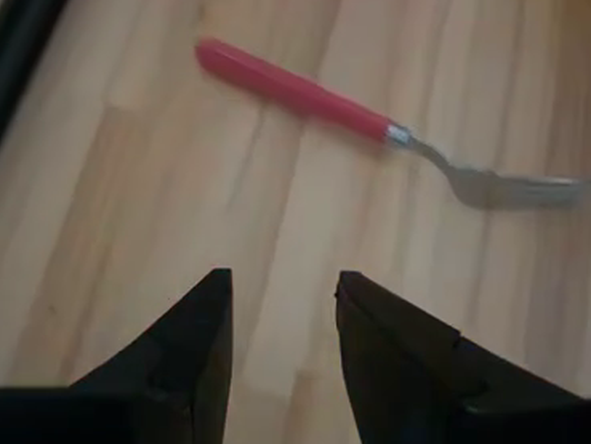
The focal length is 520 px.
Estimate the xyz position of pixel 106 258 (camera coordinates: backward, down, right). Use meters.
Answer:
(-0.216, 0.016, -0.081)

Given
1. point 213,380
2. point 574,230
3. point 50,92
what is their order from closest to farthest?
point 213,380
point 50,92
point 574,230

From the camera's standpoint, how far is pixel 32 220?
21.5 cm

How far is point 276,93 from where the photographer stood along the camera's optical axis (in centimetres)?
24.3

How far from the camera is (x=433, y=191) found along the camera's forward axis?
24.8 centimetres

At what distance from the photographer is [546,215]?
0.832 feet

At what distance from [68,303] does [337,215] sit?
0.401 feet

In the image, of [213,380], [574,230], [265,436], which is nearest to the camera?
[213,380]

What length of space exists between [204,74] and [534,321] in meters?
0.188

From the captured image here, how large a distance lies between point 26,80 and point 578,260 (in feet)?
0.885

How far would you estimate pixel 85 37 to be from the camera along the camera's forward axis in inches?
9.58

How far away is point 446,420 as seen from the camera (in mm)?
66

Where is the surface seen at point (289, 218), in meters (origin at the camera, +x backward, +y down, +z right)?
(-0.234, -0.002, -0.004)

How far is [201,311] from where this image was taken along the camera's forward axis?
3.23 inches

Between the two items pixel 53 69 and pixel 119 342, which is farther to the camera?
pixel 53 69

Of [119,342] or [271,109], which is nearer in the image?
[119,342]

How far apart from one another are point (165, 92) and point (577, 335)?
8.52 inches

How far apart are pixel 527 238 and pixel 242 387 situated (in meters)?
0.146

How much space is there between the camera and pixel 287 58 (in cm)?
25.6

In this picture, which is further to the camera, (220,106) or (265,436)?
(220,106)

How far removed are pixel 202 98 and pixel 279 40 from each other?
2.00 inches

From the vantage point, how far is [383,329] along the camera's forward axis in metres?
0.082

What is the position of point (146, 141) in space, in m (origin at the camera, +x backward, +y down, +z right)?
(-0.233, -0.037, -0.069)
